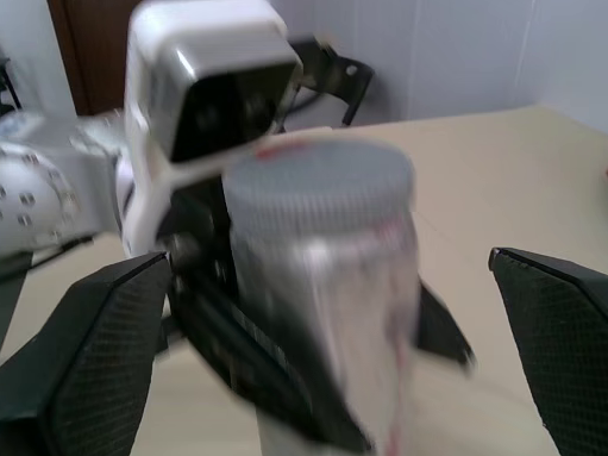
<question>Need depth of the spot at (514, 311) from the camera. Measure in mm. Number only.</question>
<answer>94</answer>
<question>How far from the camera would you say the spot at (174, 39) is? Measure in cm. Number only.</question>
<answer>12.2</answer>
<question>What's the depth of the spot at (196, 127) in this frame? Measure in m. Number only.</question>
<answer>0.136</answer>
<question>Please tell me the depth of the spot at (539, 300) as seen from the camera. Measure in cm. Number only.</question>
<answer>8.4</answer>
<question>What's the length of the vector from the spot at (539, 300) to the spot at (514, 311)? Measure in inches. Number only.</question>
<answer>0.4</answer>
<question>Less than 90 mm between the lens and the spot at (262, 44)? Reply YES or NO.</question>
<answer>NO</answer>
